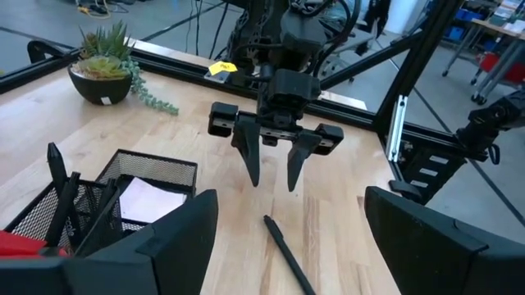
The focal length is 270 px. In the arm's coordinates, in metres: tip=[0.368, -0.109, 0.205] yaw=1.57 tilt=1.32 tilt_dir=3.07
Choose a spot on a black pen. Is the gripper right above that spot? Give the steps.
Black pen: pixel (271, 224)
Going straight down, the gripper lands: below the image
Error right in the image ≈ 0.050 m
Error up in the image ≈ 0.149 m
Image right, in the arm's axes = (cos(yaw), sin(yaw)) = (cos(1.57), sin(1.57)) = (0.001, 1.000)
Image up, in the arm's axes = (-sin(yaw), cos(yaw)) = (-1.000, 0.001)
Move = error right * image right + error up * image up = 0.050 * (0.001, 1.000) + 0.149 * (-1.000, 0.001) = (-0.149, 0.050) m
New position = tip + move = (0.368, -0.109) + (-0.149, 0.050) = (0.219, -0.059) m
Length of the move = sqrt((-0.149)^2 + 0.050^2) = 0.157 m
Lined up (within 0.02 m)? 0.157 >= 0.02, so no
